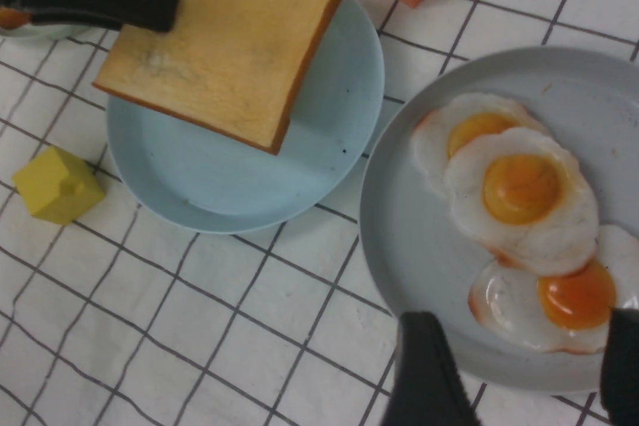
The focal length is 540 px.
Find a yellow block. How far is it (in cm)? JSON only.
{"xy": [57, 185], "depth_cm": 34.6}
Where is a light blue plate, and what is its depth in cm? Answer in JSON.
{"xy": [225, 188], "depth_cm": 35.2}
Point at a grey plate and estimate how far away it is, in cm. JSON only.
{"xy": [601, 102], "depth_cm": 30.2}
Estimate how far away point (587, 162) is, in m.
0.298
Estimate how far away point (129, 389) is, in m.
0.337
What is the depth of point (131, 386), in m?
0.337
